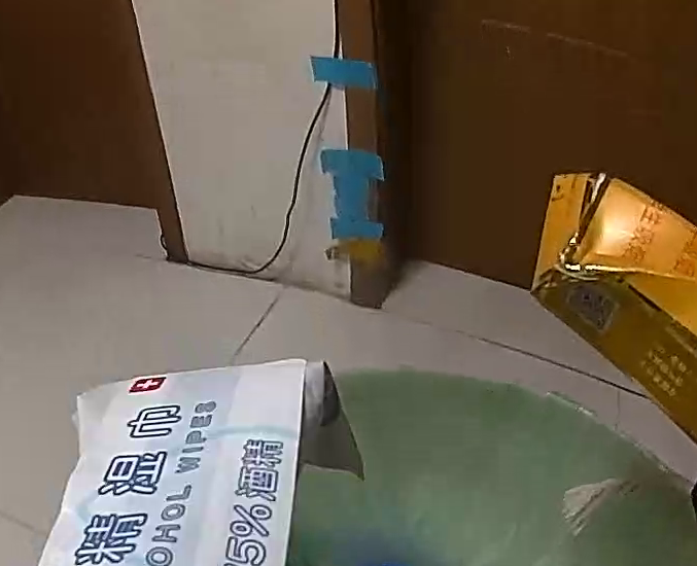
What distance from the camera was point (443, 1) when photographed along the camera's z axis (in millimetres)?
1166

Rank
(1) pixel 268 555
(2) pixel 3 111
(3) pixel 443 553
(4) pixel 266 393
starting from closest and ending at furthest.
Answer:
1. (1) pixel 268 555
2. (4) pixel 266 393
3. (3) pixel 443 553
4. (2) pixel 3 111

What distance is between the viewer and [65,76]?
1563mm

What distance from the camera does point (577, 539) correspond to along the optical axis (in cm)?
23.9

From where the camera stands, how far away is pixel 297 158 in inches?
49.76

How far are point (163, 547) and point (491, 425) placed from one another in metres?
0.179

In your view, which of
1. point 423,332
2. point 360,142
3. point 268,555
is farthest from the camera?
point 423,332

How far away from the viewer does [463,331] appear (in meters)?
1.350

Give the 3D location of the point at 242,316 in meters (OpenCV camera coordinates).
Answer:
(-0.231, 0.073, 1.372)

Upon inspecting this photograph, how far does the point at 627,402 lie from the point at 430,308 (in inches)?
18.64

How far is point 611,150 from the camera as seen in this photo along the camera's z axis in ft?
4.009

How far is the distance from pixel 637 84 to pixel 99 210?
146.2 cm

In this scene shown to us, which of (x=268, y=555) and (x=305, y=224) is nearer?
(x=268, y=555)

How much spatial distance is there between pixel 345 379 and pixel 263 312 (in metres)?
1.164

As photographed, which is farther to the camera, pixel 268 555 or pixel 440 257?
pixel 440 257

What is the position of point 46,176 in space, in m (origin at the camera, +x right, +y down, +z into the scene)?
(-0.898, -0.373, 1.807)

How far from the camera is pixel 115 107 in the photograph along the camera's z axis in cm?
157.9

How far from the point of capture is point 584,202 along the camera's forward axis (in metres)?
0.126

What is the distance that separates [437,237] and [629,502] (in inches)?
50.63

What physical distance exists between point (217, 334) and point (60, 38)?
0.924 metres

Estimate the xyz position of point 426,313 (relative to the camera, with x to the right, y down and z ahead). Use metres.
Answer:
(0.172, 0.061, 1.393)

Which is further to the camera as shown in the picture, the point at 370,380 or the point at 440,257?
the point at 440,257

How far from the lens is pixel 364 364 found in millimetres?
1262
